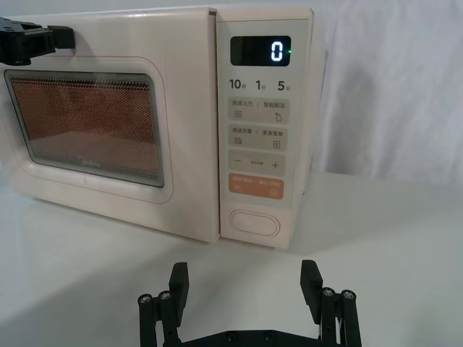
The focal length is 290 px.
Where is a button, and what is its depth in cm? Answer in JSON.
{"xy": [248, 222], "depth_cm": 31.8}
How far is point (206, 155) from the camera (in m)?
0.301
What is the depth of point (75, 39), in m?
0.293
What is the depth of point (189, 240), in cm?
35.8
